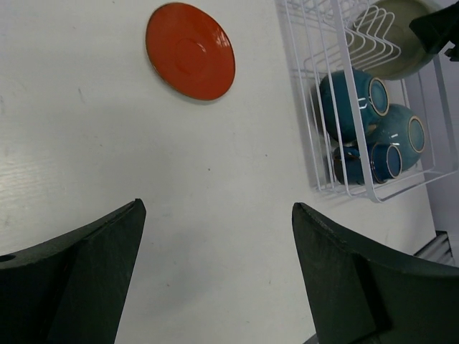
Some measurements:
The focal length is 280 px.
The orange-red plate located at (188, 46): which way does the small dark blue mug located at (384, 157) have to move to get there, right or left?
left
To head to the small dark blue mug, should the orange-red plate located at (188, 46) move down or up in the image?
down
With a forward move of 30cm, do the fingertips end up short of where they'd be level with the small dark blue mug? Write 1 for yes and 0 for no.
0
